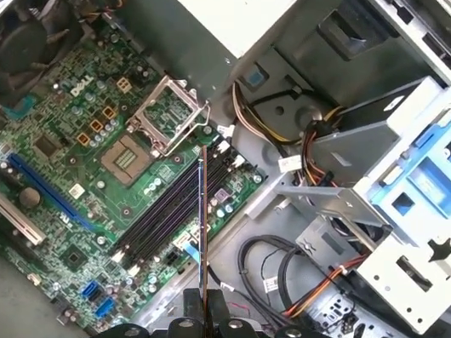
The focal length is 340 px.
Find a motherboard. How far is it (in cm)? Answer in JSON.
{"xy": [80, 188], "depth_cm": 34.4}
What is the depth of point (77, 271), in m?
0.347
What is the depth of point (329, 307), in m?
0.368
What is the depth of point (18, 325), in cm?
28.5
